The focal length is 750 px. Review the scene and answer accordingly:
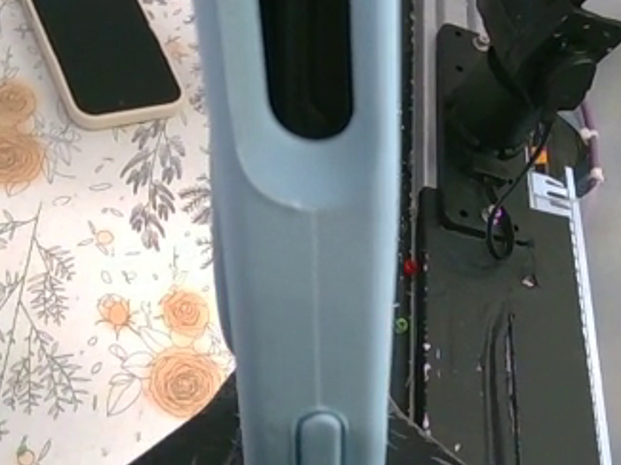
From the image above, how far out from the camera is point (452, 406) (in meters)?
0.44

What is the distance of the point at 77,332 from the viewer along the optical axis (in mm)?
395

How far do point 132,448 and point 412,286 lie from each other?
212 mm

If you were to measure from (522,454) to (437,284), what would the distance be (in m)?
0.12

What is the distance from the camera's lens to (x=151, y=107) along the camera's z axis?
18.75 inches

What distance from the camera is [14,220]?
41.7 cm

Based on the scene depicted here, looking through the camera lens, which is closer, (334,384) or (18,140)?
(334,384)

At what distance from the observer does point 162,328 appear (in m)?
0.41

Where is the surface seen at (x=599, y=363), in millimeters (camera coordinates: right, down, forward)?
(194, 88, 492)

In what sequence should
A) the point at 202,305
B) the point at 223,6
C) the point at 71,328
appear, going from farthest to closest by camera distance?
the point at 202,305, the point at 71,328, the point at 223,6

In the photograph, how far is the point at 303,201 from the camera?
0.06m

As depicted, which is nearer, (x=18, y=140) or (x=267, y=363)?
(x=267, y=363)

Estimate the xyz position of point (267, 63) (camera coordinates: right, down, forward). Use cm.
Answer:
(-0.3, -1.1, 5.2)

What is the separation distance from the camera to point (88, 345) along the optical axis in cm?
39.3

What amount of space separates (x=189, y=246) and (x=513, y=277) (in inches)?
8.70

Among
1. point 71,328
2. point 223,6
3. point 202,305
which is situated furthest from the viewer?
point 202,305

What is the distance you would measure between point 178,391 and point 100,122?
17.7cm

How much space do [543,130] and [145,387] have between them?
0.38 metres

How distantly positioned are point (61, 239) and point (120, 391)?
9.6 centimetres

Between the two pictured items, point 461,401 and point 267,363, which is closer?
point 267,363

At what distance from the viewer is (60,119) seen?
0.46 metres

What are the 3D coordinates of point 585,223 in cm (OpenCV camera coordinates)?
(20.7, -0.6, 55.8)

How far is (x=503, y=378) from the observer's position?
18.22 inches
